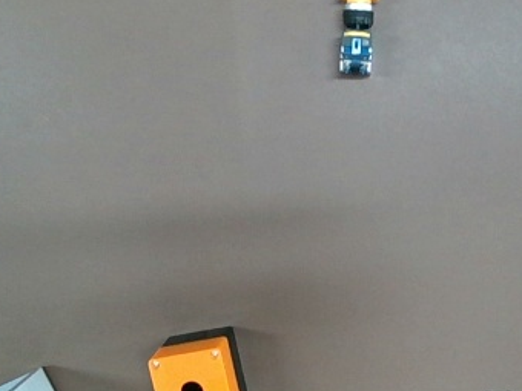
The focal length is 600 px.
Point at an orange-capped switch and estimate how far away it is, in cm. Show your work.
Pixel: (197, 371)
Opposite edges: (154, 389), (242, 372)
Span in the image = sqrt((242 - 154)^2 + (389 - 372)^2) = 90 px
Real span ≈ 8.6 cm
Distance from the camera = focal length * real span / span in the image = 600 * 8.6 / 90 = 57.3 cm
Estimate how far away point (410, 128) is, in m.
0.60
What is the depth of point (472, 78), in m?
0.59
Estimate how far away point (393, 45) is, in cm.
59.0
